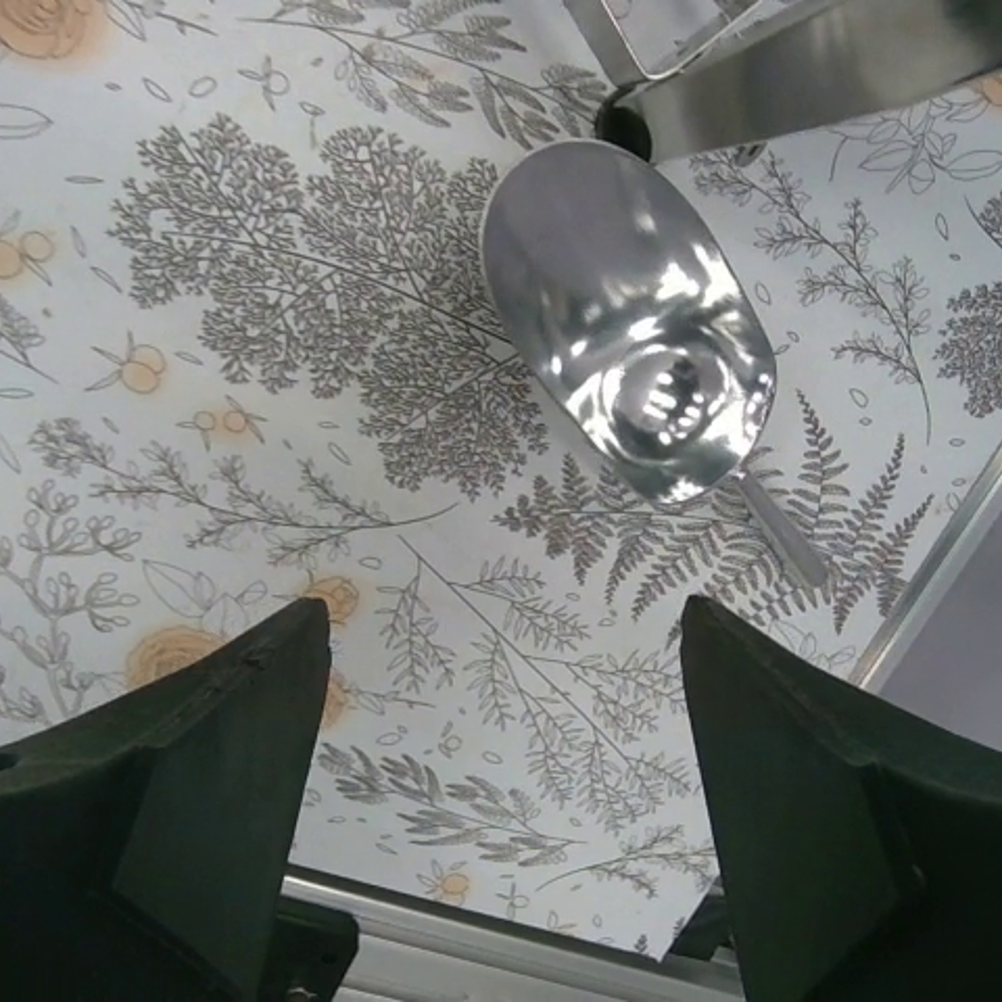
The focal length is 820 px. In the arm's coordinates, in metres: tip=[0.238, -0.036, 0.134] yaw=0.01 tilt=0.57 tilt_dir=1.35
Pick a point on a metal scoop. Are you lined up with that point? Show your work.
Metal scoop: at (621, 301)
Going straight down, the gripper lands at: (454, 448)
Offset right in the picture ≈ 0.039 m
Offset up in the picture ≈ 0.051 m
Picture right, in the arm's axes = (cos(yaw), sin(yaw)) = (cos(0.01), sin(0.01)) = (1.000, 0.010)
Picture up, in the arm's axes = (-sin(yaw), cos(yaw)) = (-0.010, 1.000)
Move = offset right × picture right + offset up × picture up = 0.039 × (1.000, 0.010) + 0.051 × (-0.010, 1.000) = (0.038, 0.051) m
Goal = tip + move = (0.238, -0.036) + (0.038, 0.051) = (0.276, 0.015) m
Distance to move = √(0.038² + 0.051²) = 0.064 m
Lined up (within 0.02 m)? 0.064 ≥ 0.02, so no
